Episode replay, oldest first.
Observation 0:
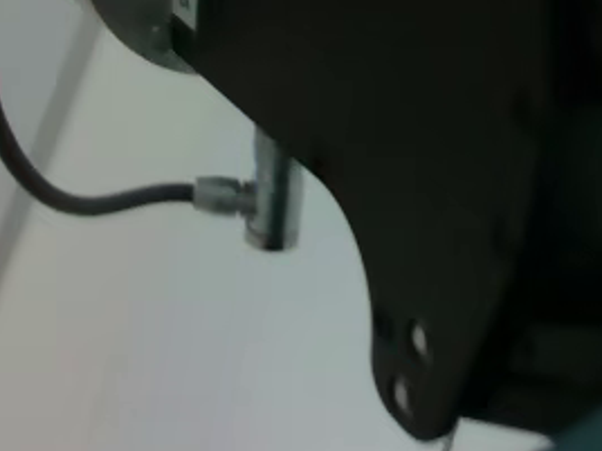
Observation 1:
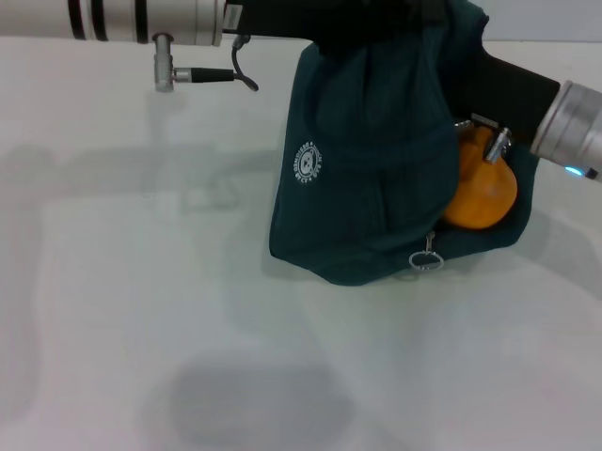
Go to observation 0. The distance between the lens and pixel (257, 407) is 72.5 cm.
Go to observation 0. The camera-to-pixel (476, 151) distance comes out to 17.4 cm.
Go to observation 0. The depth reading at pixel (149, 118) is 97.0 cm.
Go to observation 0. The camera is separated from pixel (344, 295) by 68.4 cm.
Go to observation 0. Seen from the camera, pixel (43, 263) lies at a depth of 105.6 cm.
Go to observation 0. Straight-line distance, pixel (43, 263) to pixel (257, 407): 37.8 cm.
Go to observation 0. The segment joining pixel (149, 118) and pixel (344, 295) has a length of 33.2 cm.
